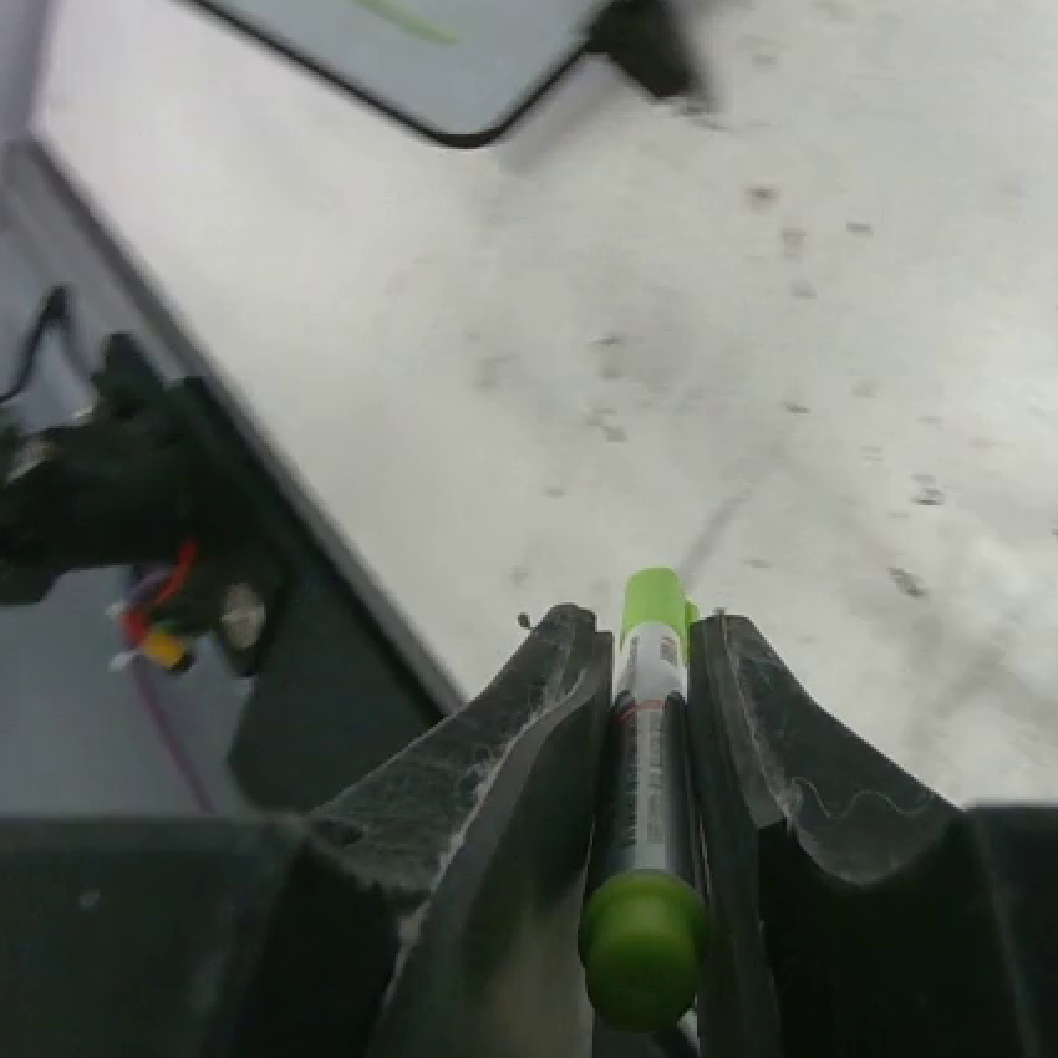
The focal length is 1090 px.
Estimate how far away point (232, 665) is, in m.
0.51
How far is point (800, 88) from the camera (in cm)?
28.8
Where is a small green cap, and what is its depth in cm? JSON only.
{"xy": [643, 917], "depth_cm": 8.6}
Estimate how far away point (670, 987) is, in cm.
8.6
